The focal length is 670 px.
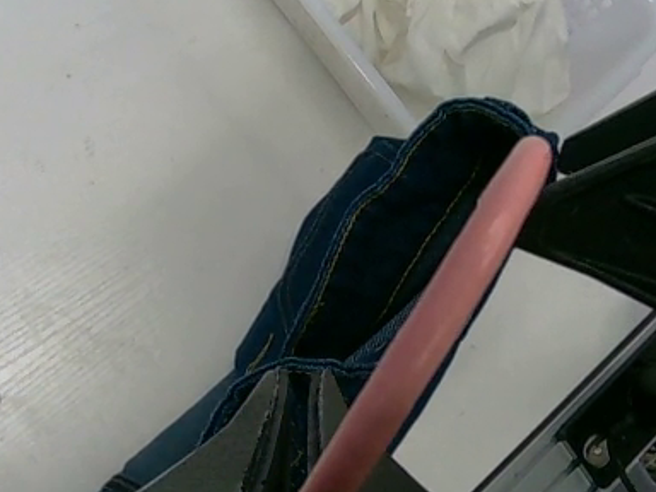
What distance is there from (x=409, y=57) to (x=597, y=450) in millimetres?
377

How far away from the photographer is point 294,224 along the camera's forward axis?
548 mm

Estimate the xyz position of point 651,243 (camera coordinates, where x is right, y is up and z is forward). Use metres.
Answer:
(0.084, 0.001, 0.174)

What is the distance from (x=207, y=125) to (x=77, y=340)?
193mm

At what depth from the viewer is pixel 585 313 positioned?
2.041ft

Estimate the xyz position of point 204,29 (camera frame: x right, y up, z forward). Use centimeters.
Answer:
(-9.9, 17.1, 55.2)

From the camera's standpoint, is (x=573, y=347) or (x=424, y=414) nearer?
(x=424, y=414)

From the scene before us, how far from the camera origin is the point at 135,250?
0.504 m

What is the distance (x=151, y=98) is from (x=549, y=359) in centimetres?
40.6

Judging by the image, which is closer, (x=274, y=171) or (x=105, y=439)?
(x=105, y=439)

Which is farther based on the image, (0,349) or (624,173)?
(0,349)

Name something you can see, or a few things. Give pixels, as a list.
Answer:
- thin pink hanger (443,286)

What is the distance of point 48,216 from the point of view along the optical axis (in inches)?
19.23

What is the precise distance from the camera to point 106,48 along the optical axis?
524 mm

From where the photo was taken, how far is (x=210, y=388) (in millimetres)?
502

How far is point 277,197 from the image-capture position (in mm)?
546

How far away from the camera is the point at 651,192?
0.171 metres

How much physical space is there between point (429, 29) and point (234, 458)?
0.435 m
